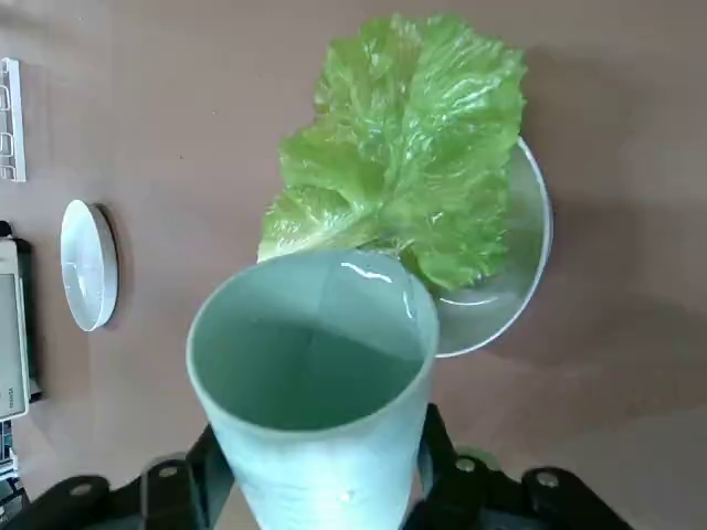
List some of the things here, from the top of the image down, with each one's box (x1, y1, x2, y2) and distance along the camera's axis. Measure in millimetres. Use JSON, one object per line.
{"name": "green lettuce leaf", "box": [258, 15, 525, 289], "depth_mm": 189}
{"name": "small white dish", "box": [436, 139, 553, 358], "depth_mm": 191}
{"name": "small white dish", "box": [61, 200, 118, 331], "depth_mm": 604}
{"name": "white electronic device", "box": [0, 237, 31, 422], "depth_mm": 834}

